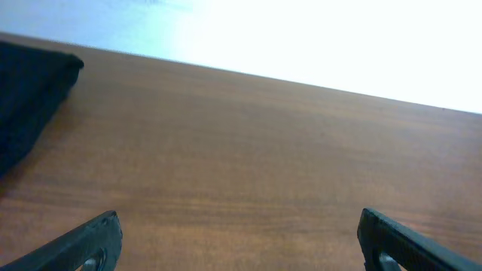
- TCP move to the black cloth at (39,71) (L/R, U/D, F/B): 27 cm to the left, 1 cm up and 25 cm forward
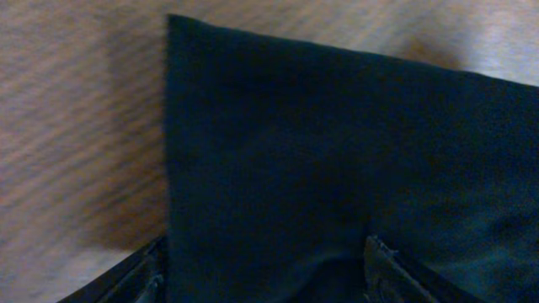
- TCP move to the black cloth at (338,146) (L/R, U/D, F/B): 3 cm to the right, 3 cm up and 3 cm forward
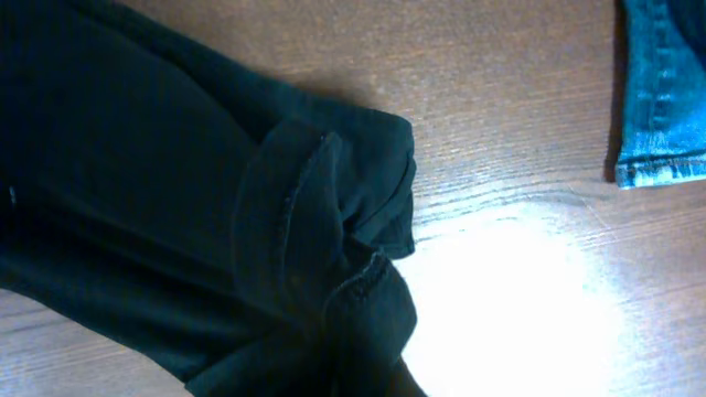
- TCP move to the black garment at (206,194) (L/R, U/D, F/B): 7 cm to the left, 0 cm up and 8 cm forward
